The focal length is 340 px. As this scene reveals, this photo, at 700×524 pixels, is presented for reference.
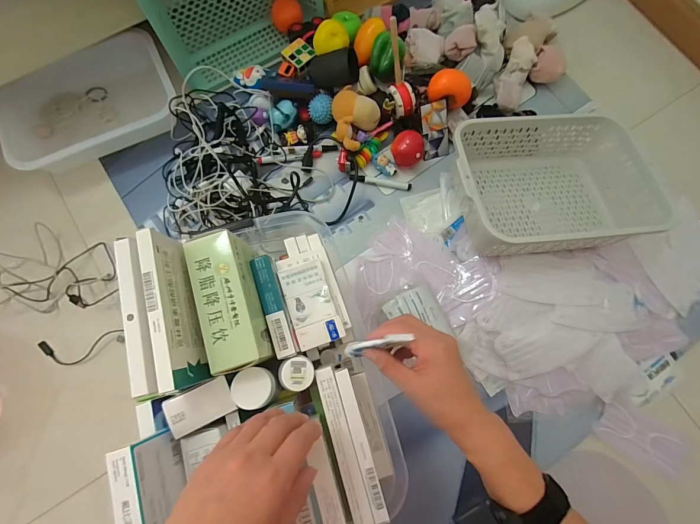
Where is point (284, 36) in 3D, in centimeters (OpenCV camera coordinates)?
(-14.8, -51.0, 75.8)

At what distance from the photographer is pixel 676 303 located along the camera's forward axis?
64.8 centimetres

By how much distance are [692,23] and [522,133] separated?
20.45 inches

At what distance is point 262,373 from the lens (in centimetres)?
36.1

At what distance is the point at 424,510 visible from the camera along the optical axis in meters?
0.615

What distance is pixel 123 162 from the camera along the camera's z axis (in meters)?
0.728

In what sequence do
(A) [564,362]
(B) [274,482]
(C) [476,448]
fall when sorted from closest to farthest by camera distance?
(B) [274,482] < (C) [476,448] < (A) [564,362]

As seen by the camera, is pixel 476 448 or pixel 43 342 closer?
pixel 476 448

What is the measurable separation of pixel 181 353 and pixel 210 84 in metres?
0.672

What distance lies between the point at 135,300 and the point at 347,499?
28.0 centimetres

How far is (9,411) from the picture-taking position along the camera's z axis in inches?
23.81

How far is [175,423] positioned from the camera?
0.344 meters

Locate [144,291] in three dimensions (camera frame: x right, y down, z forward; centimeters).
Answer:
(-18.8, 2.7, 30.6)

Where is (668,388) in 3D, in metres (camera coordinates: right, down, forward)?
(0.599, 0.238, 0.630)

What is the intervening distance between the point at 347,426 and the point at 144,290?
0.778 ft

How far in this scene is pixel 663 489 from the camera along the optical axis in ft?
1.970

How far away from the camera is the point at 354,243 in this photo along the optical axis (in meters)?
0.677

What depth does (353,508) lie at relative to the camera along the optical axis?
0.330 m

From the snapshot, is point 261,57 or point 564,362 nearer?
point 564,362

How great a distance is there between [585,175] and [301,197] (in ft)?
1.974

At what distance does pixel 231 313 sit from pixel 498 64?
786 millimetres

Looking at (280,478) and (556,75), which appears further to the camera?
(556,75)

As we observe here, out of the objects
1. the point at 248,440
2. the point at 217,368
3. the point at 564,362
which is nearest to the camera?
the point at 248,440
